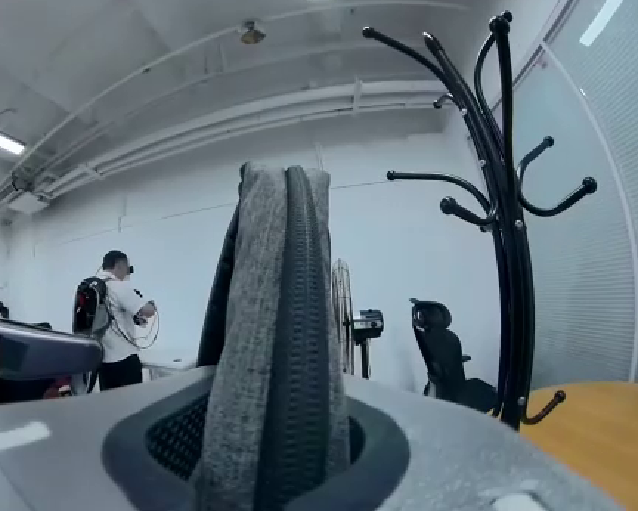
If I'm looking through this camera, how far away is the spot at pixel [194, 226]? In meters, please. A rough figure will do. -> About 1.9 m
If I'm looking through this camera, how far away is the spot at pixel [151, 194]? In meters, please. A rough figure will do. -> About 1.9 m
If I'm looking through this camera, how far away is the spot at pixel [141, 343]? In meters, please. A rough figure will do. -> About 1.3 m
